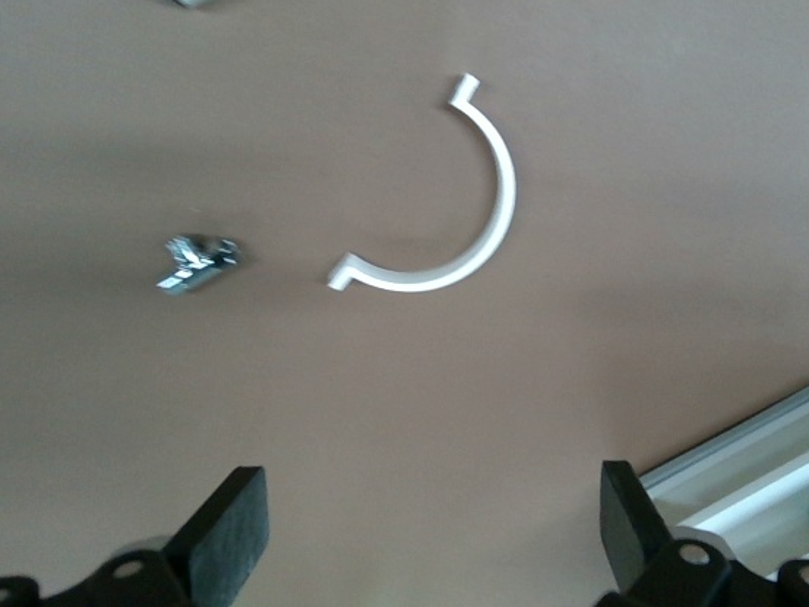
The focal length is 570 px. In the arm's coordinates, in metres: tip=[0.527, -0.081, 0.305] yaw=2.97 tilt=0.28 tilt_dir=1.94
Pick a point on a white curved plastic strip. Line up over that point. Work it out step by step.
White curved plastic strip: at (353, 266)
Spot straight below the gripper: (401, 216)
Offset right in the image ≈ -0.040 m
Offset up in the image ≈ -0.034 m
Image right, in the arm's axes = (cos(yaw), sin(yaw)) = (cos(2.97), sin(2.97)) = (-0.985, 0.171)
Image up, in the arm's axes = (-sin(yaw), cos(yaw)) = (-0.171, -0.985)
Move = offset right × image right + offset up × image up = -0.040 × (-0.985, 0.171) + (-0.034) × (-0.171, -0.985) = (0.045, 0.027) m
Target = tip + move = (0.527, -0.081) + (0.045, 0.027) = (0.572, -0.054) m
Length of the move = √(0.045² + 0.027²) = 0.052 m
Already lined up (within 0.02 m)? 0.052 ≥ 0.02, so no
